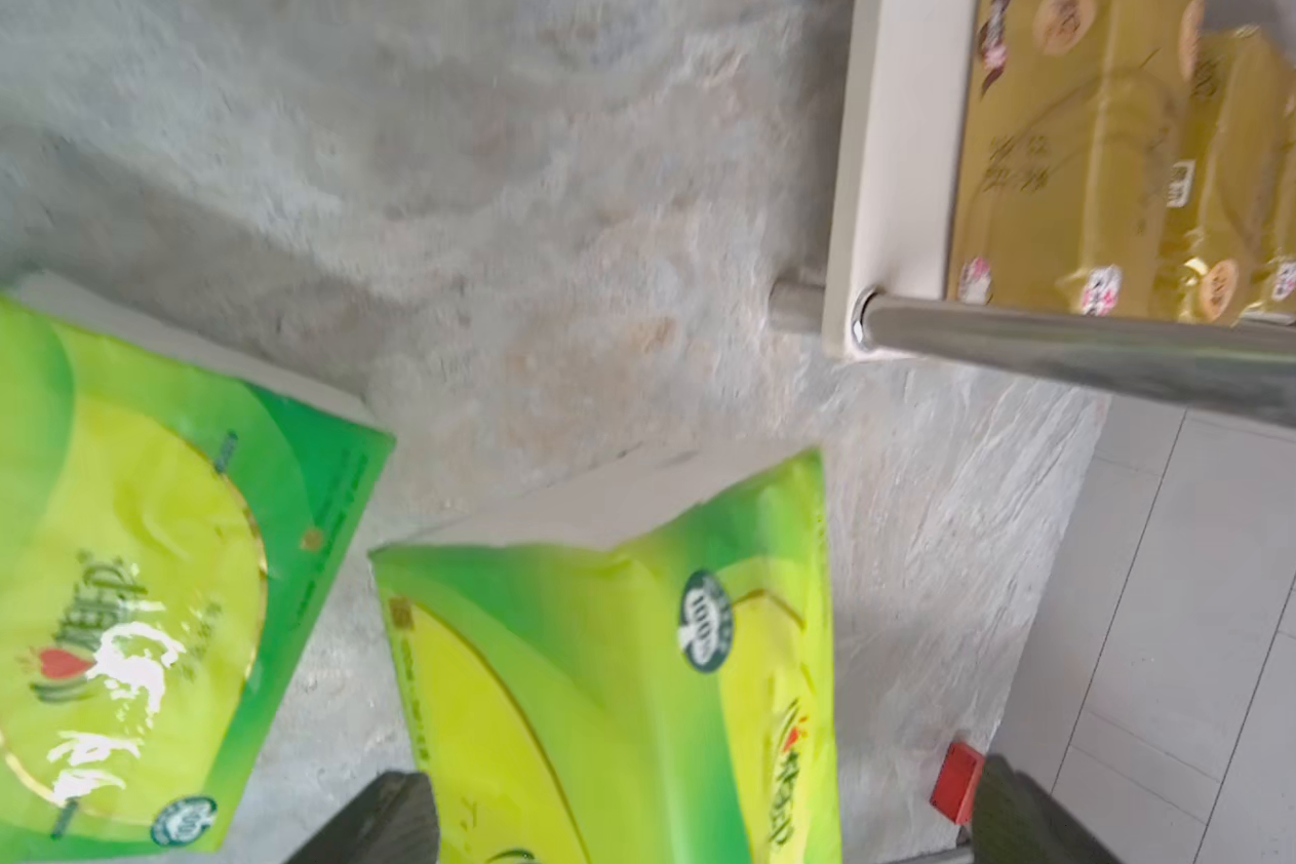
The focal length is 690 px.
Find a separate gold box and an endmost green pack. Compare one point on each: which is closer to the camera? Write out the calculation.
Separate gold box: at (1088, 30), depth ≈ 29.4 cm
Endmost green pack: at (103, 551), depth ≈ 17.1 cm
Compare the depths: 17.1 < 29.4
Answer: endmost green pack
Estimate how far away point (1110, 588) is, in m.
0.70
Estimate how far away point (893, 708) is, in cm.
56.2
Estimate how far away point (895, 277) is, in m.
0.34
